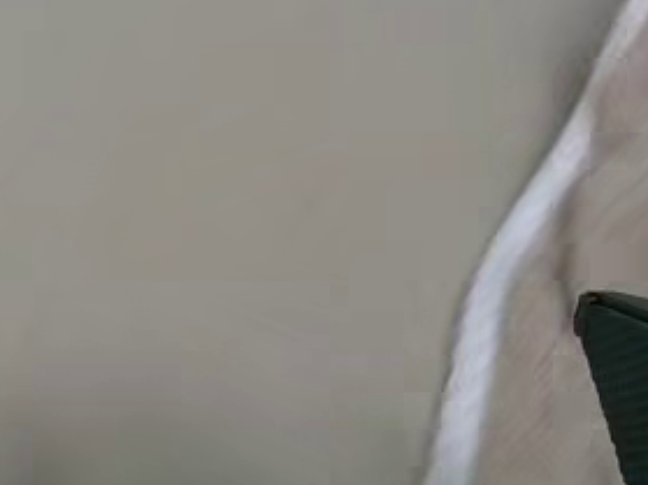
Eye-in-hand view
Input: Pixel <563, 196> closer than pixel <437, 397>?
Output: No.
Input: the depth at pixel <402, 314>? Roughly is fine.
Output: 217 mm.
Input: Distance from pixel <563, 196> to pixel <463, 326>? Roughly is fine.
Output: 53 mm.
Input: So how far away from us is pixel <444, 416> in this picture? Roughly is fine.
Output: 194 mm.
